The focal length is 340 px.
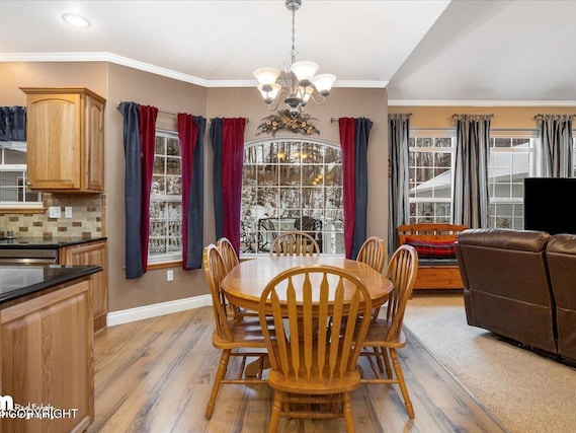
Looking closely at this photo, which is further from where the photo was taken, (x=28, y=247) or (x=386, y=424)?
(x=28, y=247)

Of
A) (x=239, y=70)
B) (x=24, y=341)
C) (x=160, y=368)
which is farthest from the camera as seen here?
(x=239, y=70)

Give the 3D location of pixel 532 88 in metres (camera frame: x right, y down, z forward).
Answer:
(3.57, -1.86, 4.94)

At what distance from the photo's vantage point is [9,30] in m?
3.19

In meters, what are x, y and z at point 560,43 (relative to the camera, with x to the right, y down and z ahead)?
(3.26, -2.07, 4.05)

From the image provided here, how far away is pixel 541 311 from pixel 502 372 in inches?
22.1

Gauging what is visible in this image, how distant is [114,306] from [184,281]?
2.59ft

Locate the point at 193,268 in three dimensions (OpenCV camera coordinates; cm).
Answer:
(-110, 61, 401)

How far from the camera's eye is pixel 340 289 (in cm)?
140

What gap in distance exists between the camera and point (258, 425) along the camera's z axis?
1852 millimetres

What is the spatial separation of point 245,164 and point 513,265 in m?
3.12

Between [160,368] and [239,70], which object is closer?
[160,368]

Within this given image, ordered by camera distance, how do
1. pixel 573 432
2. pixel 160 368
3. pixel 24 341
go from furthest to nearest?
1. pixel 160 368
2. pixel 573 432
3. pixel 24 341

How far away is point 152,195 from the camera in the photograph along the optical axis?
3938 mm

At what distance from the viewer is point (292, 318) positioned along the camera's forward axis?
4.90 ft

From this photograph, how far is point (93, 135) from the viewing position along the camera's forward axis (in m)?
3.36

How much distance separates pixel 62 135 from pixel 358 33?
9.62ft

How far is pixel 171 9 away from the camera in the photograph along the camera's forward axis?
2808 mm

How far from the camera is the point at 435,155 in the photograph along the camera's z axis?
17.7 feet

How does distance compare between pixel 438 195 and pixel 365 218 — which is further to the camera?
pixel 438 195

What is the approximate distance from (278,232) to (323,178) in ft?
3.02

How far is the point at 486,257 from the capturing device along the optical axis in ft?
9.21

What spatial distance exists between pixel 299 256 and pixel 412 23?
2281 millimetres
